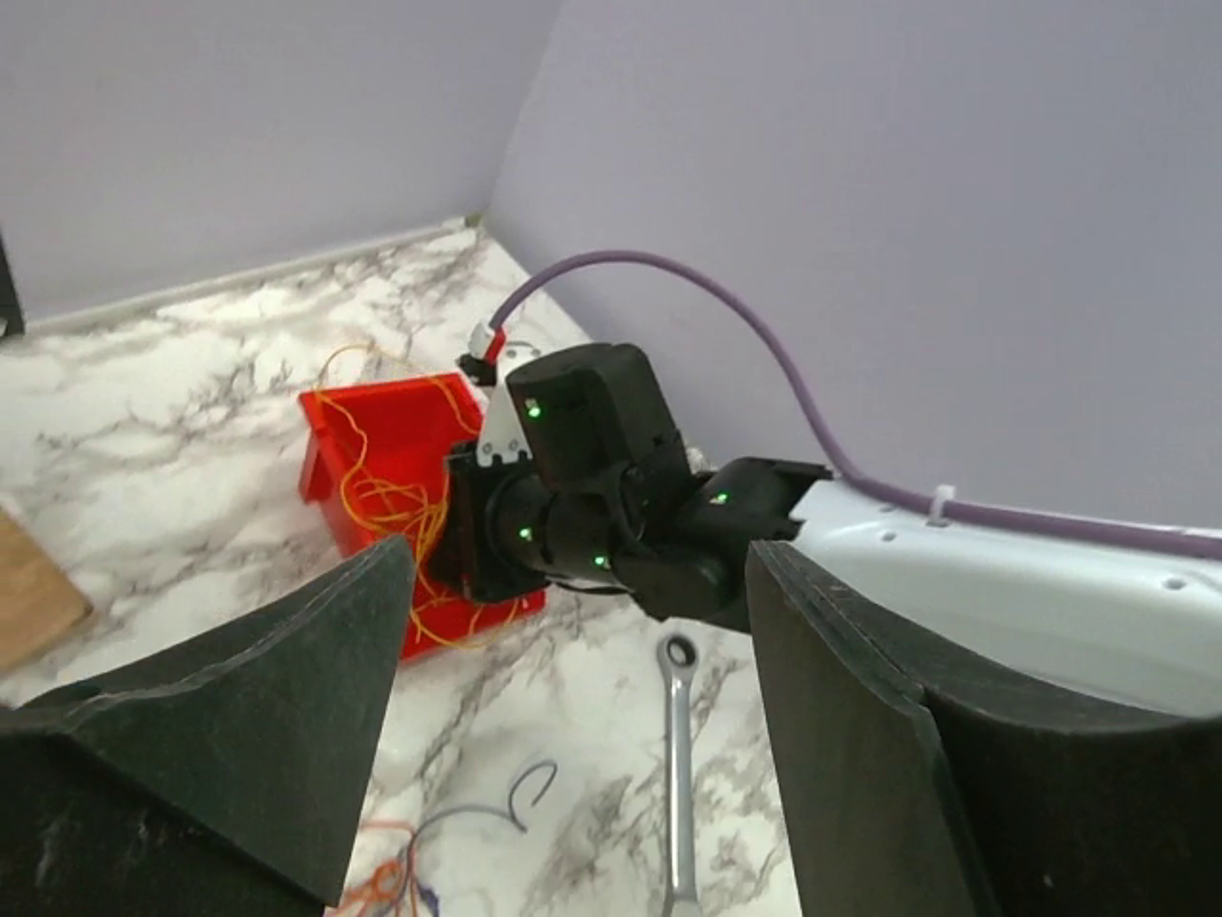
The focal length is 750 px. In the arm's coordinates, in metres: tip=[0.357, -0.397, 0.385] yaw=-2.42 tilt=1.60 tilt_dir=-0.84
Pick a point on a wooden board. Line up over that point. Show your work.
Wooden board: pixel (44, 606)
Spot straight below the gripper: (315, 913)
Error right in the picture ≈ -0.182 m
Error up in the picture ≈ 0.131 m
Picture right, in the arm's axes = (cos(yaw), sin(yaw)) = (cos(-2.42), sin(-2.42)) = (-0.751, -0.661)
Picture up, in the arm's axes = (-sin(yaw), cos(yaw)) = (0.661, -0.751)
Move = error right · picture right + error up · picture up = -0.182 · (-0.751, -0.661) + 0.131 · (0.661, -0.751) = (0.223, 0.022) m
Goal = tip + move = (0.357, -0.397) + (0.223, 0.022) = (0.580, -0.375) m
Length of the move = √(0.223² + 0.022²) = 0.224 m
Lined up to begin with (within 0.02 m)? 0.224 ≥ 0.02, so no
